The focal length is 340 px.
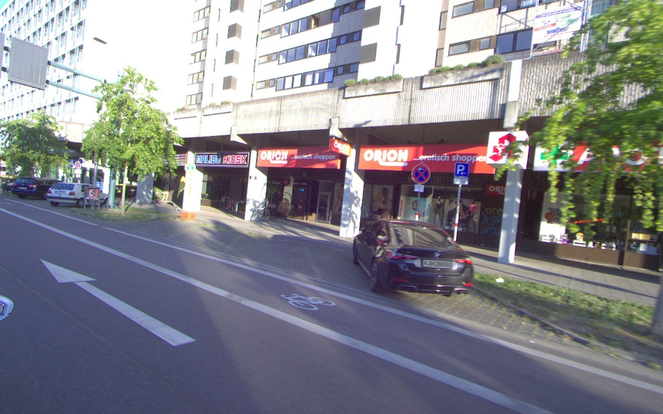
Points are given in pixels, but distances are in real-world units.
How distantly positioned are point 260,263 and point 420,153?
28.9 feet

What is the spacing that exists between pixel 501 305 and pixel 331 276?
3.72 metres

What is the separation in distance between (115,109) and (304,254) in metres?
11.6

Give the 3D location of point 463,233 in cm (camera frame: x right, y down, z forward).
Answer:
(718, 93, 1873)

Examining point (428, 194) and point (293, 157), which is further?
point (428, 194)

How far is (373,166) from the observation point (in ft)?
52.0

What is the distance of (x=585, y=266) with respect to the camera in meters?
14.1

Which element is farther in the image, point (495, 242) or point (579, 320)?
point (495, 242)

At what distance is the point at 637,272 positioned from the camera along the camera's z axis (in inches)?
539

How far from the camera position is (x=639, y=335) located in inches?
228

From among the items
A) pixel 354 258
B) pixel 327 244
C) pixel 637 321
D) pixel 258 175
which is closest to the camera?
pixel 637 321

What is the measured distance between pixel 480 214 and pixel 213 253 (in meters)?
15.0

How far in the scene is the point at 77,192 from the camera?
19.9 m

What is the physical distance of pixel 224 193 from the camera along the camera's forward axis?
36399mm

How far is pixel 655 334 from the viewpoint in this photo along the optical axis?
5.59 metres

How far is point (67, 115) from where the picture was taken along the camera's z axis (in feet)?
134

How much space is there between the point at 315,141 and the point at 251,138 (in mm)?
3800

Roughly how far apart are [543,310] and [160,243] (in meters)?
10.7

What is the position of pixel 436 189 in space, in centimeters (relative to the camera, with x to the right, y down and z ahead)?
(669, -167, 2201)

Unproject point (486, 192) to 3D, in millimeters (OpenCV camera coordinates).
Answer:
(8129, -1224, 18093)

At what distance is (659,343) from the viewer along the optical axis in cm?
548

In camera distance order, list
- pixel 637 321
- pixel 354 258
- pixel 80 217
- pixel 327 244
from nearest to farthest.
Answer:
pixel 637 321 → pixel 354 258 → pixel 327 244 → pixel 80 217

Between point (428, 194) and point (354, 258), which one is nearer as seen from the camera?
point (354, 258)
